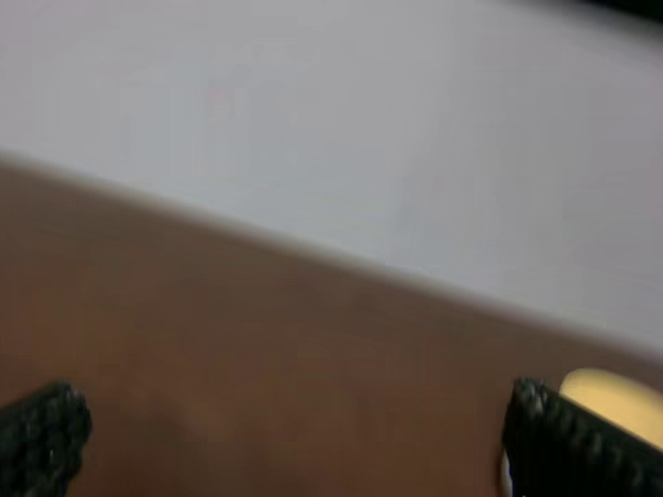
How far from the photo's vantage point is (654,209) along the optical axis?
23.31 inches

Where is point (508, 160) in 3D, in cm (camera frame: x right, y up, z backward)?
(22.2, 11.0, -57.9)

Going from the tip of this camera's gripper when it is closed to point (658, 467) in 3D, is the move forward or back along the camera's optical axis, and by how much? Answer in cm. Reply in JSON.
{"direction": "back", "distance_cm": 2.9}

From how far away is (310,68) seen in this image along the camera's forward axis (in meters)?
0.55

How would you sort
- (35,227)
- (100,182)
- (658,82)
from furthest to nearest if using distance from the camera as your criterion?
(100,182)
(658,82)
(35,227)

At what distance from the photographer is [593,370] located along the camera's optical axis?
594 millimetres

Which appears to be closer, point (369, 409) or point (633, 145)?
point (369, 409)

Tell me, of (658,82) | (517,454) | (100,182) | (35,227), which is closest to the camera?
(517,454)

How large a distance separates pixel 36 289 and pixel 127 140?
27.3 centimetres

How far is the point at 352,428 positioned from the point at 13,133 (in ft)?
1.99

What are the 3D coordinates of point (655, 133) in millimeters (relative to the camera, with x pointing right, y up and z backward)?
(385, 137, -558)

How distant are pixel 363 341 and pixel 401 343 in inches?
1.90

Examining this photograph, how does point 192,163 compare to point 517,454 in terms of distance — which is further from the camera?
point 192,163

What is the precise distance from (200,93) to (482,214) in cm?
40.1

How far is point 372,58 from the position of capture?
0.54m

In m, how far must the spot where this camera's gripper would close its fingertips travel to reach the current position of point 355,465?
0.27

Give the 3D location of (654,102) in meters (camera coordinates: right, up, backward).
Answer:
(0.375, 0.170, -0.546)

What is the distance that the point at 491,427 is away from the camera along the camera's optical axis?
42.6 centimetres

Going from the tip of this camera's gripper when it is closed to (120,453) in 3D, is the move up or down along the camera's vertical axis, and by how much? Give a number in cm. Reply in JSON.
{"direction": "down", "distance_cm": 9.9}

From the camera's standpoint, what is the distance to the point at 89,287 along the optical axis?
42.2cm

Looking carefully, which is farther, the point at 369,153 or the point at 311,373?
the point at 369,153

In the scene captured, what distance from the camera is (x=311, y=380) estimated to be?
0.41m

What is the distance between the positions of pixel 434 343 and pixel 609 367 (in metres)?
0.27

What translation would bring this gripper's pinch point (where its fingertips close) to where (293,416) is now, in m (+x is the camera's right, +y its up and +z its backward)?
(-0.023, -0.101, -0.264)

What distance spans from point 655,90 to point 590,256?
0.21 m

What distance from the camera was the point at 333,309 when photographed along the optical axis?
0.53 metres

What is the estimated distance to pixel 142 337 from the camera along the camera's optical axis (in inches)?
15.13
